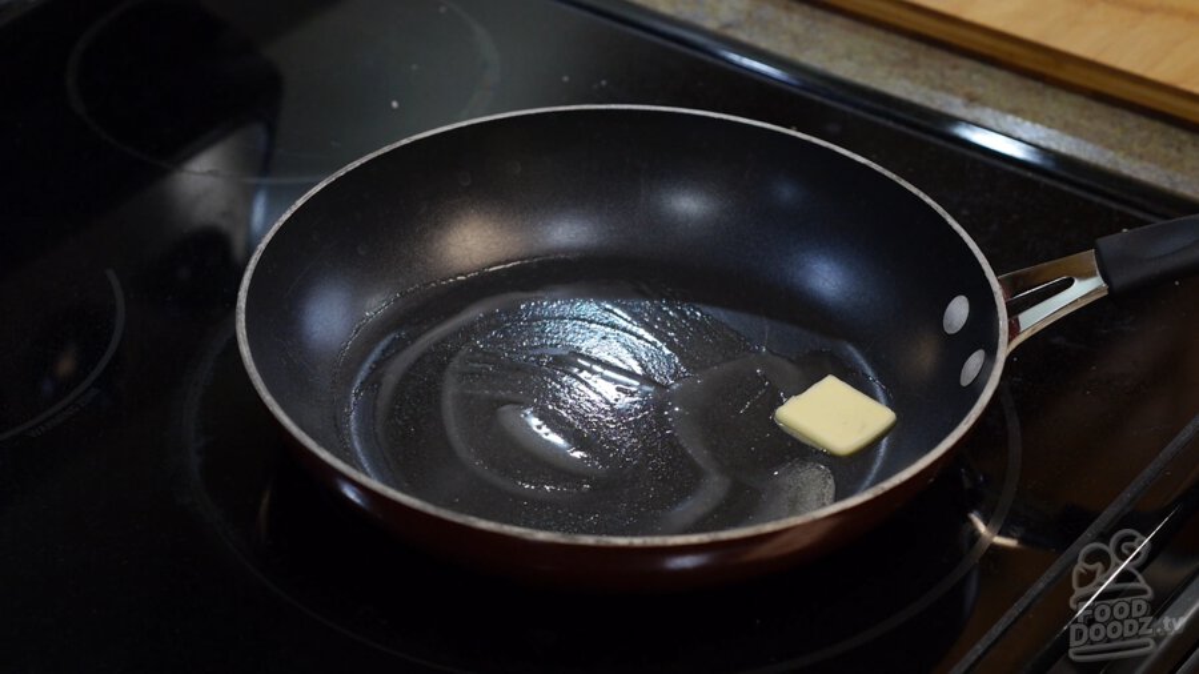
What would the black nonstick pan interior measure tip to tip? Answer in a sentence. The physical length of the black nonstick pan interior comes to roughly 0.295 m.
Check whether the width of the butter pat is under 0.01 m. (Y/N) N
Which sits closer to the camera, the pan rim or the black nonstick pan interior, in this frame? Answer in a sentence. In the comparison between the pan rim and the black nonstick pan interior, the closer to the camera is the pan rim.
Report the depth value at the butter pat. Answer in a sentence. The camera sees the butter pat at a depth of 0.698 m.
